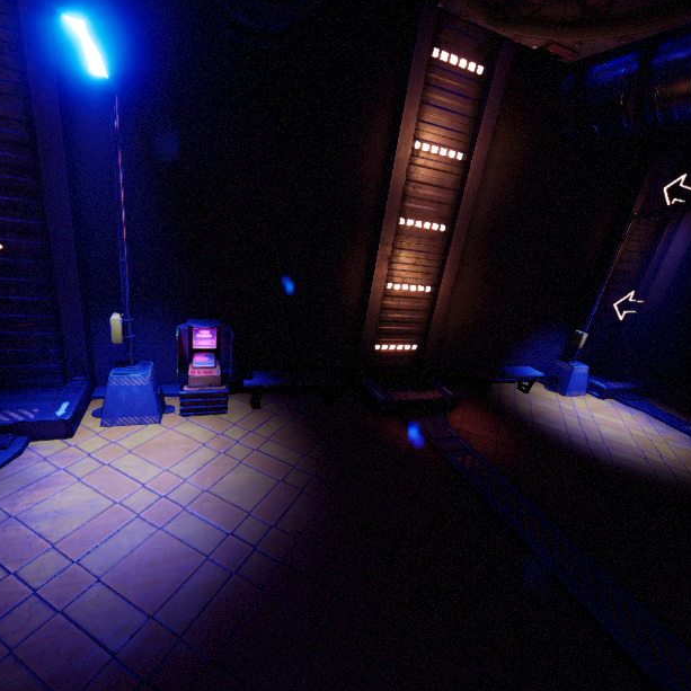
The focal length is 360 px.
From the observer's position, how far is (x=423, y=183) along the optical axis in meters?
8.92

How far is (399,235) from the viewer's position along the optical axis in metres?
9.21

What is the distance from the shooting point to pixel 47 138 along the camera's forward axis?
6.03 m

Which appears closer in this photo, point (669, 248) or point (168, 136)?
point (168, 136)

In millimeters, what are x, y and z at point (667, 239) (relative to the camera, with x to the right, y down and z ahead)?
(11175, -3673, 12639)

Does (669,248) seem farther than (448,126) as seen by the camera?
Yes

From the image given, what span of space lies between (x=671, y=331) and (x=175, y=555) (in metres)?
20.8

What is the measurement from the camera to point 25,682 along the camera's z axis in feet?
11.1

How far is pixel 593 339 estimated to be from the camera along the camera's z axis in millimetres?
13610

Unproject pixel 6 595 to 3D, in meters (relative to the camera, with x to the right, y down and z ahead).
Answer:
(-3.84, 2.83, 4.02)

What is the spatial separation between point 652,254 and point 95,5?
16.5m

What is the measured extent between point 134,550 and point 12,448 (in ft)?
10.4

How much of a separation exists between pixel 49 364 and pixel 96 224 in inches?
121

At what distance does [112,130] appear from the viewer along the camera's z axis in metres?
5.80

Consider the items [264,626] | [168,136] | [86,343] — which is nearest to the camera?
[264,626]

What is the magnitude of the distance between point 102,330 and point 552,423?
11.6 m

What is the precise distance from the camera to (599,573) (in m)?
5.50

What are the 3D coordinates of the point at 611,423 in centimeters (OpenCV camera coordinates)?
(786, 230, 1070)

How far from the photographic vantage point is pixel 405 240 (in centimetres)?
932

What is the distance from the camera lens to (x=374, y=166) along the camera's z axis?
336 inches

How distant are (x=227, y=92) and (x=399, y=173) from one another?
154 inches

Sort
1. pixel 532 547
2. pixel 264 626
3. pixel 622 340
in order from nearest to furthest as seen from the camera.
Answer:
pixel 264 626
pixel 532 547
pixel 622 340

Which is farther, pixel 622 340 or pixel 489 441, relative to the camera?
pixel 622 340
